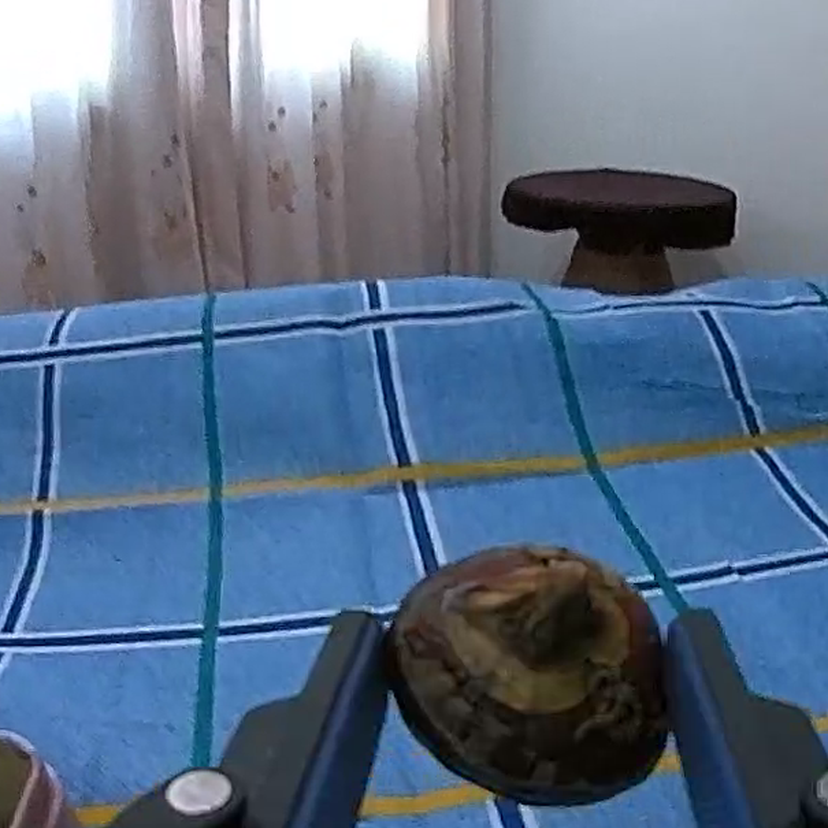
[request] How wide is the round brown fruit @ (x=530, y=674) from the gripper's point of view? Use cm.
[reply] 3.7 centimeters
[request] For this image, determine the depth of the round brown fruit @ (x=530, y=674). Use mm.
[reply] 105 millimeters
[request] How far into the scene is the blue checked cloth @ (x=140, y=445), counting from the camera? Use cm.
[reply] 32.9 centimeters
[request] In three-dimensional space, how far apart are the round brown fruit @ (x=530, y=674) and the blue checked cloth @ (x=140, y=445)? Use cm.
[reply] 27.8 centimeters
